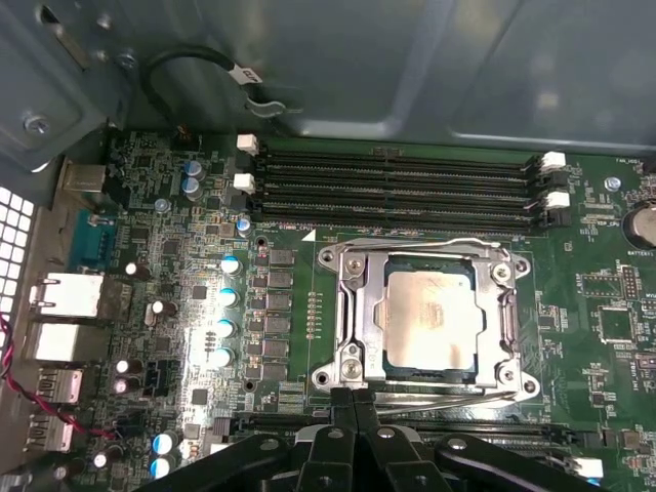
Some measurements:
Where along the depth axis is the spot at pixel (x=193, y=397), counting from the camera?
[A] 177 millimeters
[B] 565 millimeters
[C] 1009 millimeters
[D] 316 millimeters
[A]
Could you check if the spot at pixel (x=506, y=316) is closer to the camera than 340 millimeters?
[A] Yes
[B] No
[A]
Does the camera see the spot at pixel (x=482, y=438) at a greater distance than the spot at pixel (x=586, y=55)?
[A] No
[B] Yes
[B]
